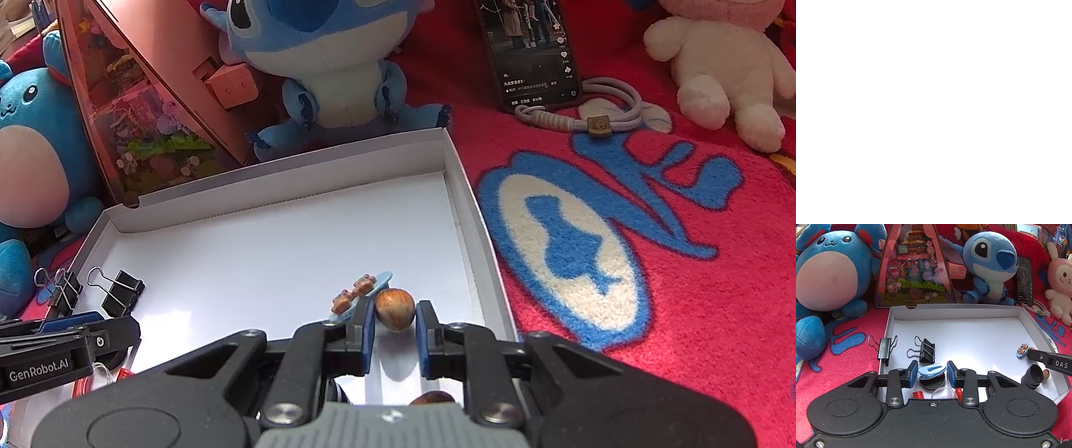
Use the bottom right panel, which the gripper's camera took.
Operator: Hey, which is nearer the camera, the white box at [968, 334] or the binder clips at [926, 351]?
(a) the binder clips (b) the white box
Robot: a
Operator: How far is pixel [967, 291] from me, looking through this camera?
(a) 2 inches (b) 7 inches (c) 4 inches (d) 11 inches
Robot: d
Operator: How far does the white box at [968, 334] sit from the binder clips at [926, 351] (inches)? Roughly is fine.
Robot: 4 inches
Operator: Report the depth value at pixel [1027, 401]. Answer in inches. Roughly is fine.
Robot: 2 inches
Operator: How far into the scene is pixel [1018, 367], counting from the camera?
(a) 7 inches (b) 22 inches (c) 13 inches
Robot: a
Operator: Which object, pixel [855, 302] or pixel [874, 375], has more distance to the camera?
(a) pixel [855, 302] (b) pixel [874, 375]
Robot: a
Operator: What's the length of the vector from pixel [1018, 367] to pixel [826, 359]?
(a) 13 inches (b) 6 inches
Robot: a
